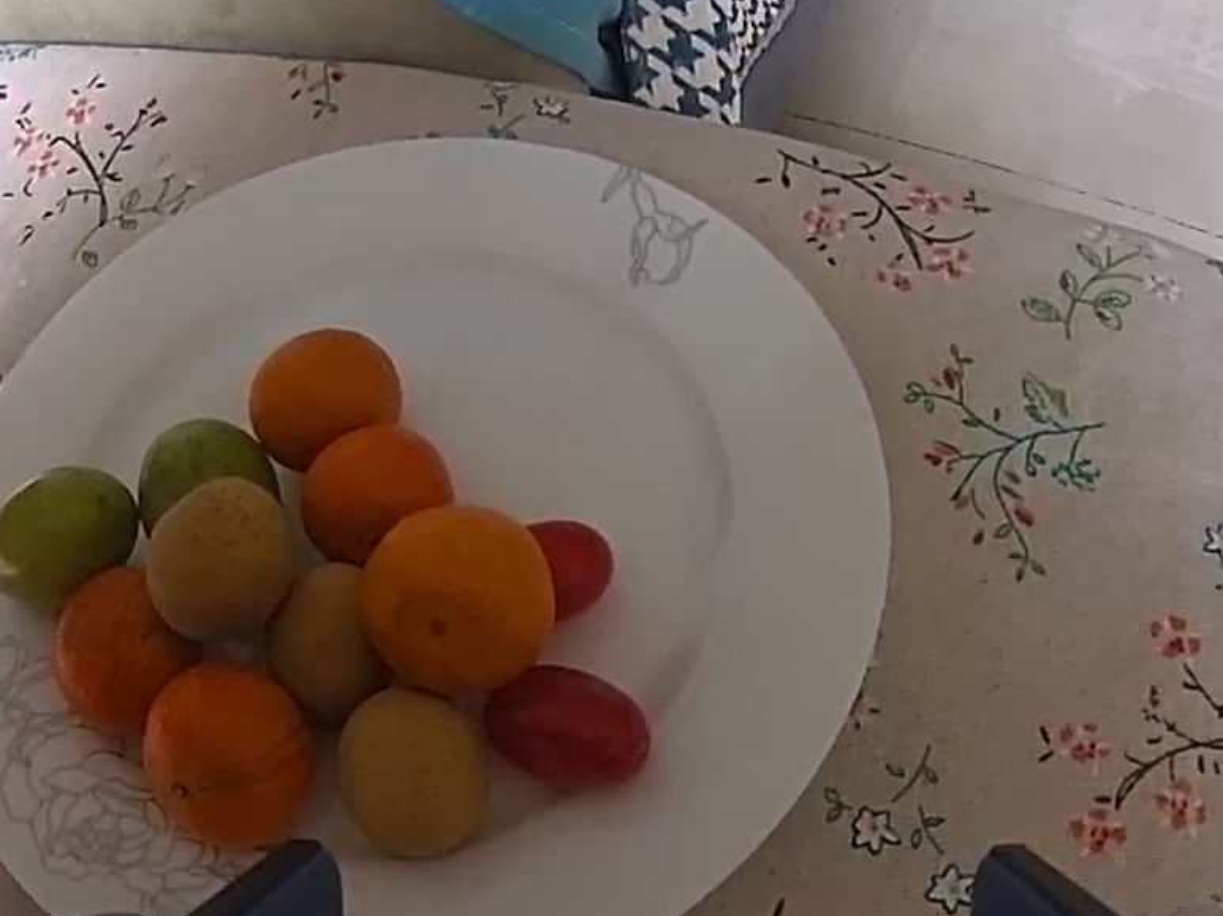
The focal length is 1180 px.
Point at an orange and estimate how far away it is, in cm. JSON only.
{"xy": [454, 601], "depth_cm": 19.2}
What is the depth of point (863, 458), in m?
0.232
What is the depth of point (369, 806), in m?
0.193
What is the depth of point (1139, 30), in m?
0.883
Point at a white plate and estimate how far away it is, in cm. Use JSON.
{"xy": [605, 352], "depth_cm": 25.4}
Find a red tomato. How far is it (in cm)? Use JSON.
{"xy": [560, 723], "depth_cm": 20.0}
